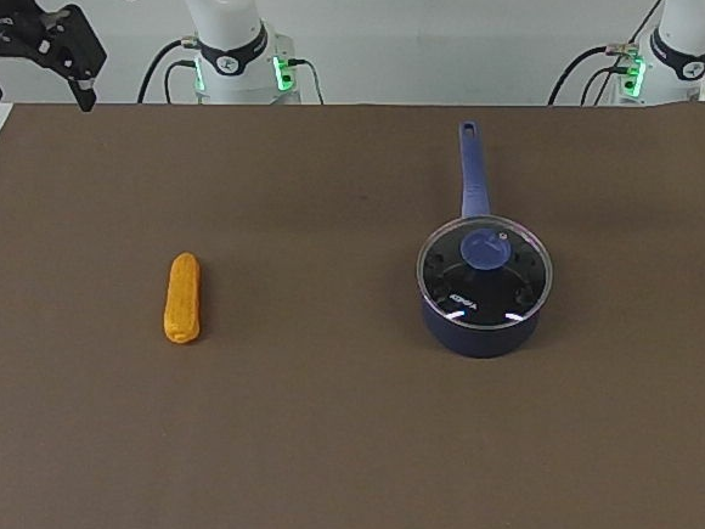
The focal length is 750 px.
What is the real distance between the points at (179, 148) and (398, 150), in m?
0.345
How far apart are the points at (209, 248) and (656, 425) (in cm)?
65.2
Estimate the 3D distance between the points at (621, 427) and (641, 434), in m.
0.024
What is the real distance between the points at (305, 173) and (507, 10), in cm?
92.8
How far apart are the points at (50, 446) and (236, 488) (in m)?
0.234
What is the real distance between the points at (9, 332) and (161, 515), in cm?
34.4
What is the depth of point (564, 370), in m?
0.962
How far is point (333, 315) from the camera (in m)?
1.005
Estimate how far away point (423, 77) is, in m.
2.036
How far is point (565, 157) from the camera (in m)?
1.180
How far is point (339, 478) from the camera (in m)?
0.875
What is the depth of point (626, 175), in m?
1.162
